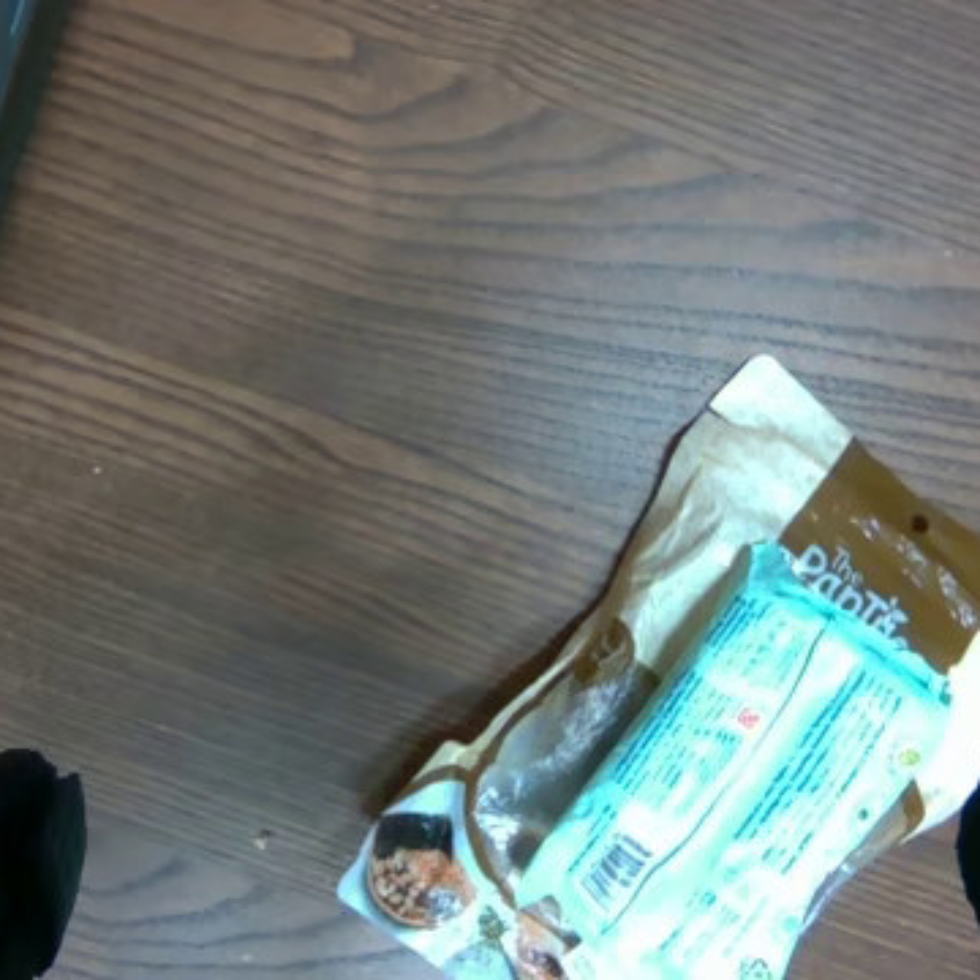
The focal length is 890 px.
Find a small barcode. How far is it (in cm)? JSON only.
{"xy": [616, 872], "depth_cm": 25.5}
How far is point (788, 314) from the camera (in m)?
0.298
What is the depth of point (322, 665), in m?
0.303
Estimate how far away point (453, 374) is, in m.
0.298
